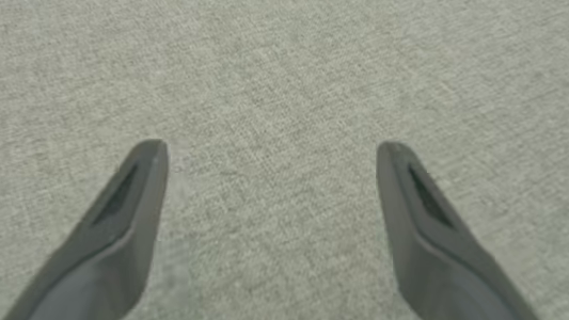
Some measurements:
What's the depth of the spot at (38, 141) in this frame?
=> I'd say 14.2 cm.
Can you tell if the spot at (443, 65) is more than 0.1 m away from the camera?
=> yep
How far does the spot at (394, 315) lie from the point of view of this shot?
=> Looks like 11.5 cm.
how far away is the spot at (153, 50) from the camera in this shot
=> The camera is 17.1 cm from the spot at (153, 50).
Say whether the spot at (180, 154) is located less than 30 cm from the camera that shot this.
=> yep
